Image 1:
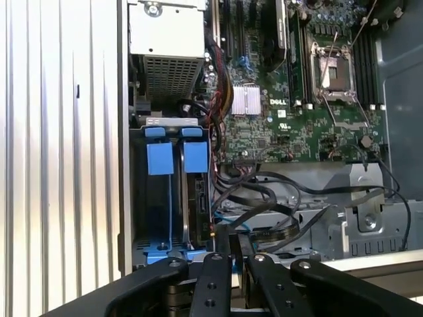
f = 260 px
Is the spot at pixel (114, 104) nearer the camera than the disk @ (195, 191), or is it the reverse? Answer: the disk @ (195, 191)
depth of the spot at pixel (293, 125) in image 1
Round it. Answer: about 40 centimetres
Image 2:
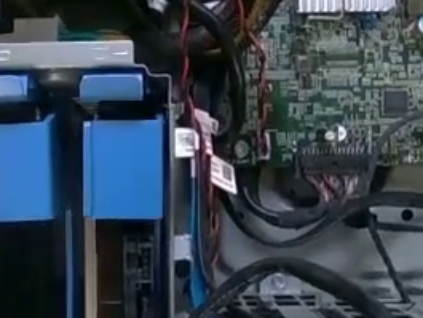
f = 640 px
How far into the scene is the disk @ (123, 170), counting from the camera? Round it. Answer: about 17 centimetres
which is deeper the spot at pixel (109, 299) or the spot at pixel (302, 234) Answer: the spot at pixel (302, 234)
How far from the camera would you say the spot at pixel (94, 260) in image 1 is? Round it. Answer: about 34 centimetres
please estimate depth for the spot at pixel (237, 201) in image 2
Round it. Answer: about 31 centimetres
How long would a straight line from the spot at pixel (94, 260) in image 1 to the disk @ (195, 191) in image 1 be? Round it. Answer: about 21 centimetres
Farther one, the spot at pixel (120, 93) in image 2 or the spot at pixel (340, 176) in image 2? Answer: the spot at pixel (340, 176) in image 2
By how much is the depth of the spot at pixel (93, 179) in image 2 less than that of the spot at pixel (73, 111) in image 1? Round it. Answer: 19 centimetres
